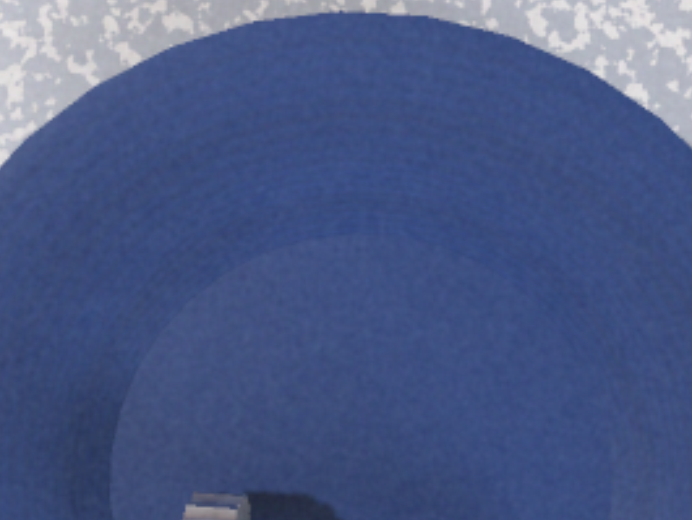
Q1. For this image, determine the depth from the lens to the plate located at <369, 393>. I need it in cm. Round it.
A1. approximately 16 cm

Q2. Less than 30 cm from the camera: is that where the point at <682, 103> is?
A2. yes

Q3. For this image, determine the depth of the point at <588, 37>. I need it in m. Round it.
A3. approximately 0.16 m

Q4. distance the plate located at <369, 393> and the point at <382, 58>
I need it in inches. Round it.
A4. approximately 2 in

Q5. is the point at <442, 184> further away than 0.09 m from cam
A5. yes

